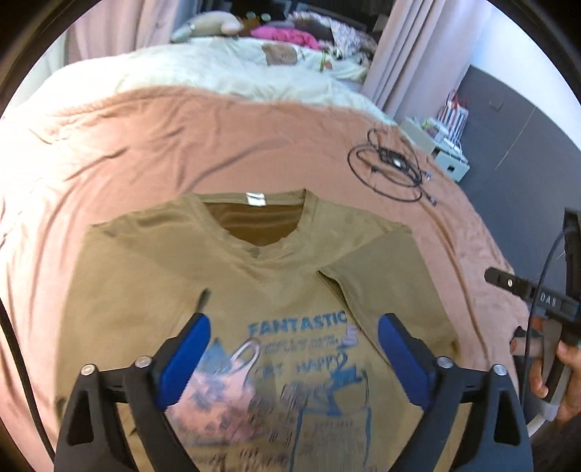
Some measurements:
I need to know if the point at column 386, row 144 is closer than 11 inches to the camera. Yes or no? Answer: no
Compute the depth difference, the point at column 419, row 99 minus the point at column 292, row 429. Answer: about 33.6 inches
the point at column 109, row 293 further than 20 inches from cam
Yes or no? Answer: no
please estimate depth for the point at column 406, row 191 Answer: about 17.9 inches
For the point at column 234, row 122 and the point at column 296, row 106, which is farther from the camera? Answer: the point at column 296, row 106
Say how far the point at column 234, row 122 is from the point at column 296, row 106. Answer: about 7.8 inches
